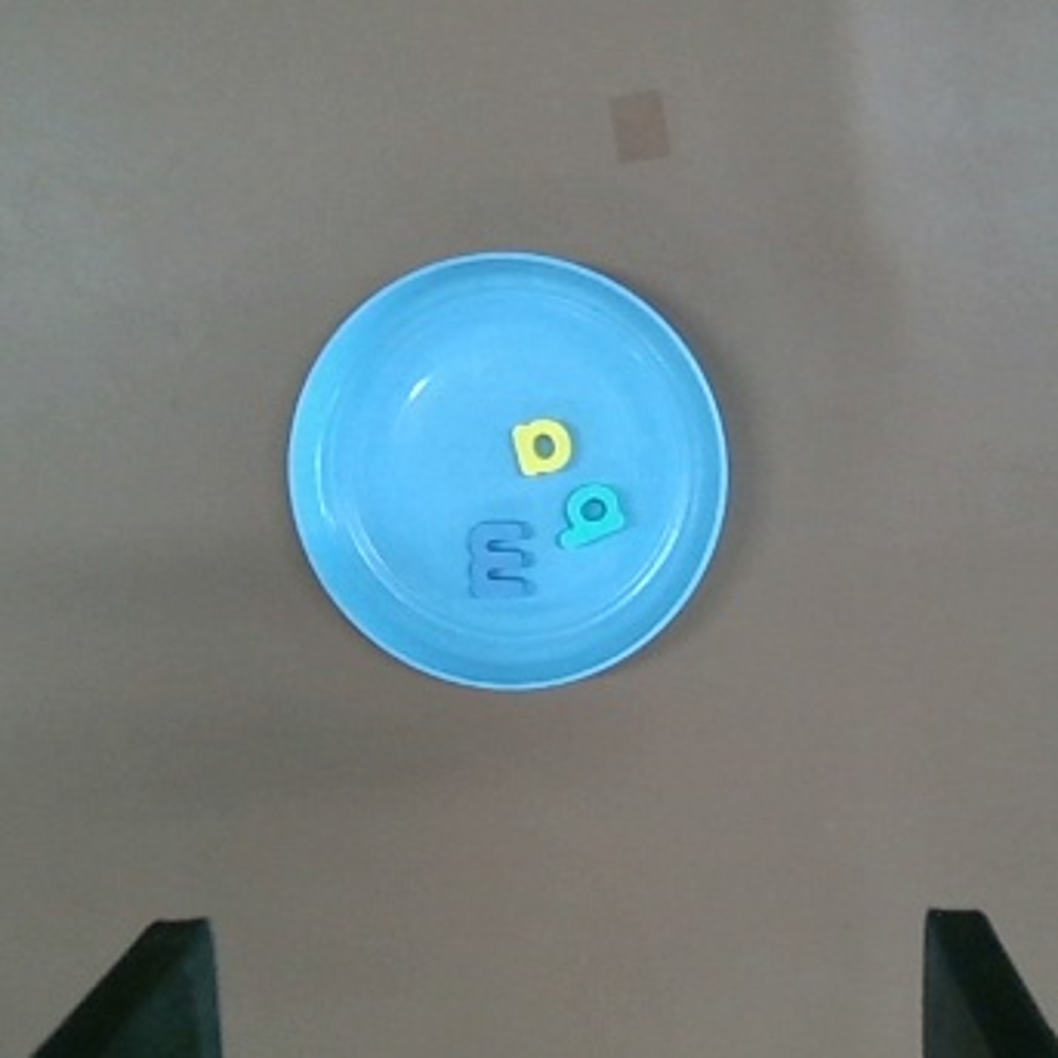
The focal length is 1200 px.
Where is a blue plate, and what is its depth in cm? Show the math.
Location: (507, 464)
Edge pixels: (353, 316), (662, 625)
Apparent size = √((662 − 353)² + (625 − 316)²) = 437 px
True size ≈ 19.7 cm
Depth = focal length × true size / apparent size = 1200 × 19.7 / 437 = 54.1 cm
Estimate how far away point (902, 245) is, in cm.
54.5
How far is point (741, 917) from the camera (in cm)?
58.9
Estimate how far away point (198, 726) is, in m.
0.583
